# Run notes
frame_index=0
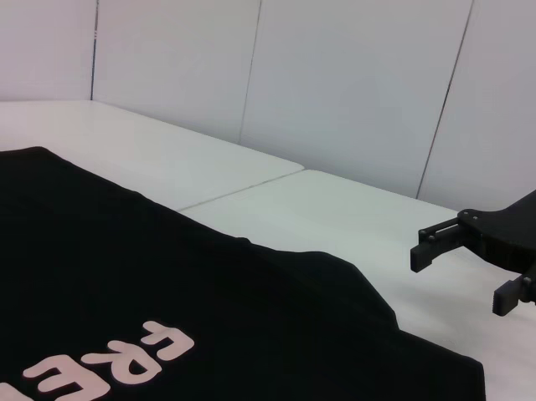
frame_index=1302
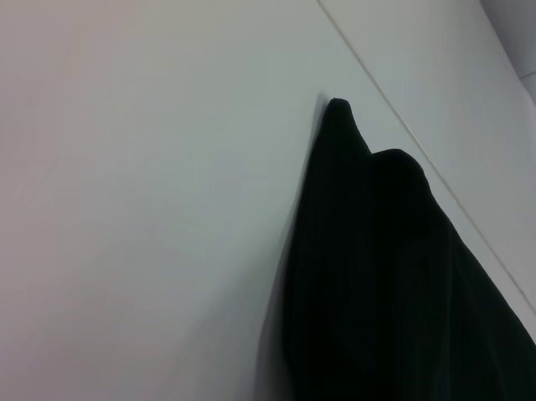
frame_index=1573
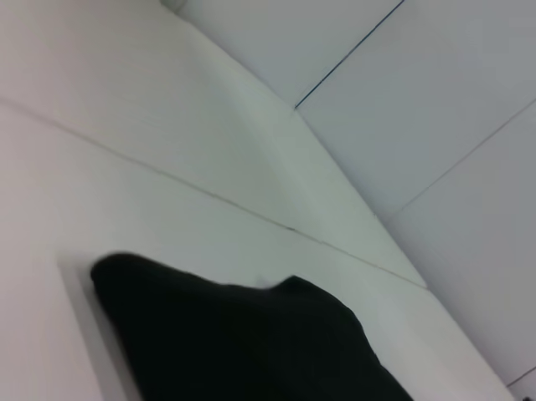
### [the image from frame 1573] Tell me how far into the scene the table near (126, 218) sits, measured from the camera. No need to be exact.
~14 inches

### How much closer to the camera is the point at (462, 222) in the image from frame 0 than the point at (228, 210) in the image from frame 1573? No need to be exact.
3 inches

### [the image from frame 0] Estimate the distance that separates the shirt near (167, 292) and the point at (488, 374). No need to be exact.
~10 inches

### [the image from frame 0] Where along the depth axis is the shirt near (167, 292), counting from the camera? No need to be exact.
~16 inches

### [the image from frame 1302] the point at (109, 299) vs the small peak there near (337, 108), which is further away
The small peak there near (337, 108)

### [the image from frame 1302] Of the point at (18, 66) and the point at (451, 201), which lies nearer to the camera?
The point at (18, 66)

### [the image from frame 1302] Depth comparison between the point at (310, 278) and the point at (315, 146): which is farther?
The point at (315, 146)

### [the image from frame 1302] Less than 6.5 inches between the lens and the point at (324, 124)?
No

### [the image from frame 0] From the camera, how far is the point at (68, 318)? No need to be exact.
~14 inches

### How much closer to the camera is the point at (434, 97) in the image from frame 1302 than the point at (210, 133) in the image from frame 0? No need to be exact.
21 inches

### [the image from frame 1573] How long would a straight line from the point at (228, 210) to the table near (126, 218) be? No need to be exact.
~6 inches

